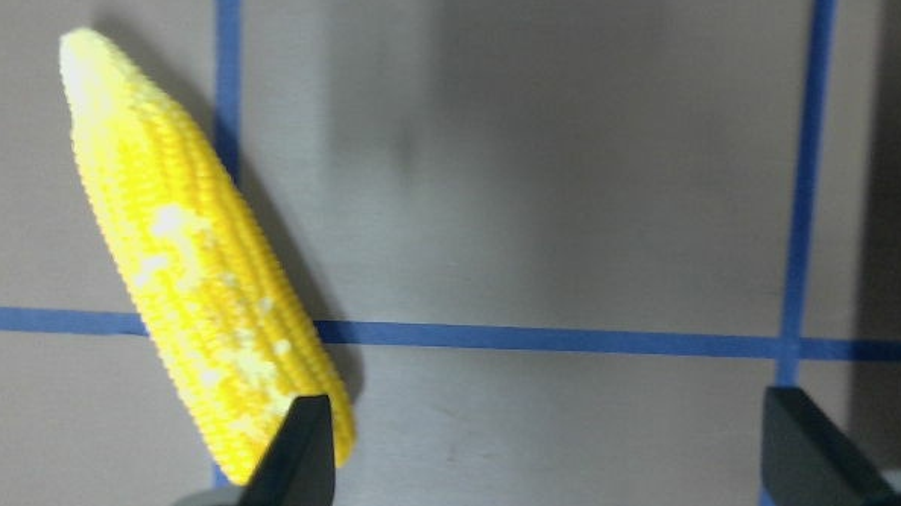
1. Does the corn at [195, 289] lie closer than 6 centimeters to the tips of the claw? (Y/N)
N
